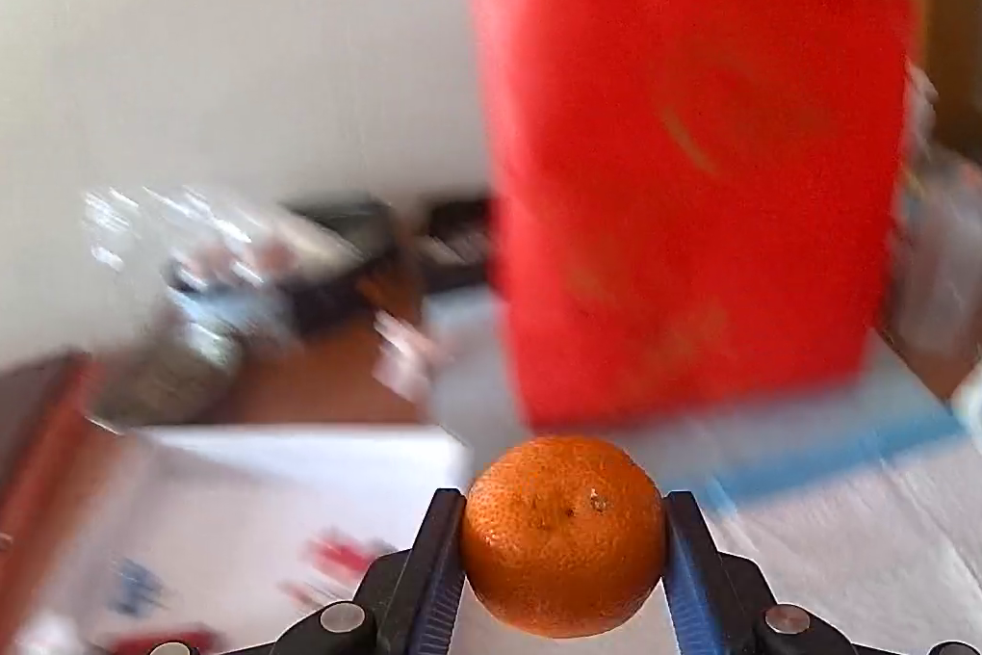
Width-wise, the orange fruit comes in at 0.037 meters.
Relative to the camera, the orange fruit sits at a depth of 0.101 meters.
